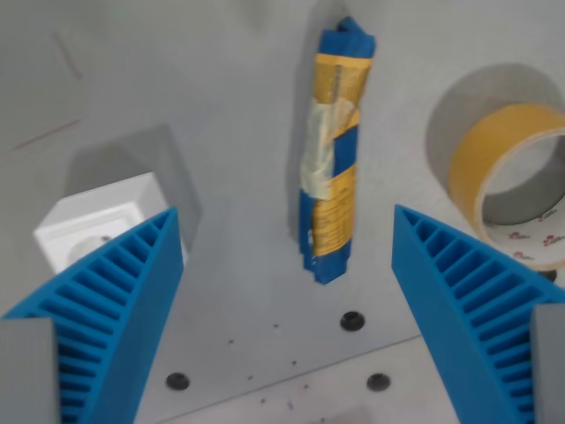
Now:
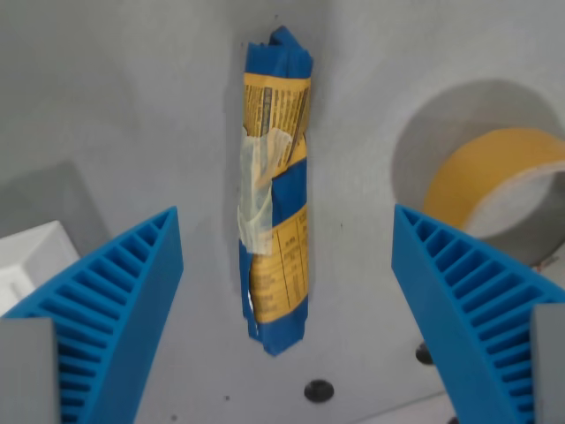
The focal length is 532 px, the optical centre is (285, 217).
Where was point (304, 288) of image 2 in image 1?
[350, 231]
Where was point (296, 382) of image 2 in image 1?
[333, 312]
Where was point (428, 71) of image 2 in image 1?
[460, 54]
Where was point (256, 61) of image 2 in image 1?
[329, 44]
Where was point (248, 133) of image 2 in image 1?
[319, 101]
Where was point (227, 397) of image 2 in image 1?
[276, 326]
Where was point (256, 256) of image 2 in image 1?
[318, 200]
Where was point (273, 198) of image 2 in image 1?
[334, 154]
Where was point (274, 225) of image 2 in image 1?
[333, 176]
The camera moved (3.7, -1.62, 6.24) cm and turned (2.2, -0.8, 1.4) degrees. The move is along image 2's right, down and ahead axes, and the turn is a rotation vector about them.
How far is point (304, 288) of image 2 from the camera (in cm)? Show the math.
Same point in image 1: (350, 231)
Lens distortion: small
Without the rotation = (350, 231) rotated by (-2.2, 0.8, -1.4) degrees = (358, 250)
Parallax in x = 358 − 304 = 54 px
Pixels from centre = 358 − 285 = 73 px
Depth = (focal length × move right − pixels from centre × move ahead) / parallax = (532 × 3.7 − 73 × 6.24) / 54 = (1968.4 − 455.52) / 54 = 1512.88 / 54 = 28.0 cm
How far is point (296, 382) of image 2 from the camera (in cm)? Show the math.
Same point in image 1: (333, 312)
Lens distortion: small
Without the rotation = (333, 312) rotated by (-2.2, 0.8, -1.4) degrees = (343, 332)
Parallax in y = 332 − 382 = -50 px
Pixels from centre = 332 − 217 = 115 px
Depth = (focal length × move down − pixels from centre × move ahead) / parallax = (532 × (-1.62) − 115 × 6.24) / (-50) = (-861.84 − 717.6) / (-50) = -1579.44 / (-50) = 31.6 cm
